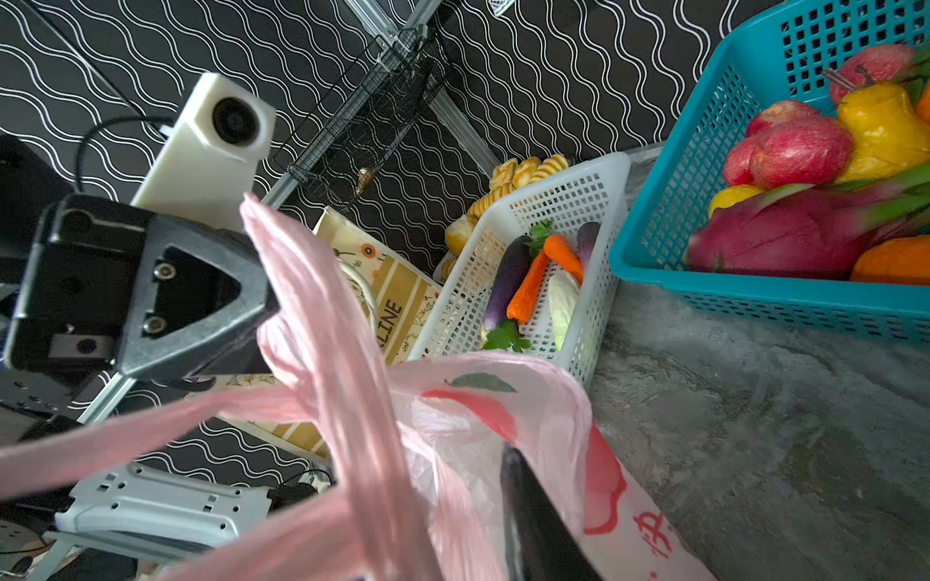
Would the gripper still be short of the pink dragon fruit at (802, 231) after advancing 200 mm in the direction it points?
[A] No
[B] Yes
[A]
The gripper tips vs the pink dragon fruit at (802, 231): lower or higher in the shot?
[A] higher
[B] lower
[B]
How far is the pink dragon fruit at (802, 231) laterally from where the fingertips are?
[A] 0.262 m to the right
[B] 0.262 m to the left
[A]
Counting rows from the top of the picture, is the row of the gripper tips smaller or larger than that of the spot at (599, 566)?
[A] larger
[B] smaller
[B]
